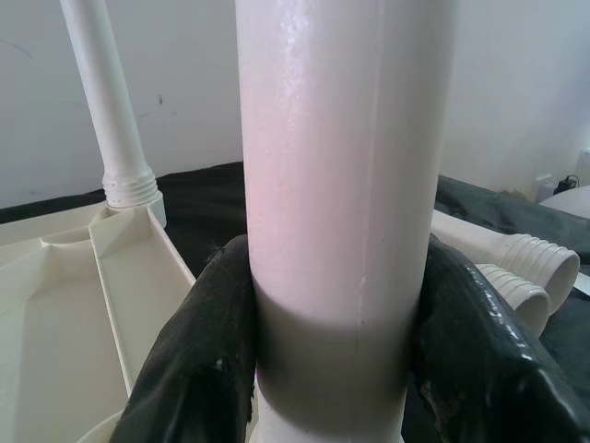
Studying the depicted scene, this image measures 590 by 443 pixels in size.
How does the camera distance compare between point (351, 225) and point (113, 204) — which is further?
point (113, 204)

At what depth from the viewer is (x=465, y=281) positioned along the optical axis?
0.07m

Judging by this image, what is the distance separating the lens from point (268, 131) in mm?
62

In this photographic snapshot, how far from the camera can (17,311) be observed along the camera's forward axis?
232 mm

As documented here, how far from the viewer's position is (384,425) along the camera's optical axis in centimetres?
7.6

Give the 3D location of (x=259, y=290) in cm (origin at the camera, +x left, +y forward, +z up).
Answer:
(0.7, 7.1, -1.4)

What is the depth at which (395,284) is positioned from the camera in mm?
63

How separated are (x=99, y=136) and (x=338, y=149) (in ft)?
0.93

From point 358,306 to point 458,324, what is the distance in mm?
16

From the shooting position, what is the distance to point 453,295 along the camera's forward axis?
0.210ft

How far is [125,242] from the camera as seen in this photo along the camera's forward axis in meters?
0.27

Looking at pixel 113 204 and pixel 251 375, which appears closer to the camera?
pixel 251 375

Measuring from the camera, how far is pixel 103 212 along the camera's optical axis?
0.985ft

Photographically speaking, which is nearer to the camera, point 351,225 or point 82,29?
point 351,225

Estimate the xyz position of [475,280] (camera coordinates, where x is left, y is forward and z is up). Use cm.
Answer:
(-3.2, 6.6, -1.1)

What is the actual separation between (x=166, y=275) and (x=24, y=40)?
336 mm

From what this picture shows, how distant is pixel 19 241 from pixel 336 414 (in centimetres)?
32.5

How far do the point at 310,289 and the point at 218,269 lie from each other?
20mm

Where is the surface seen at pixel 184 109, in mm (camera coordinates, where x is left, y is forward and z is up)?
(148, 498, 144)

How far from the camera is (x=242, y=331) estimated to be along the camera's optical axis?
64 mm
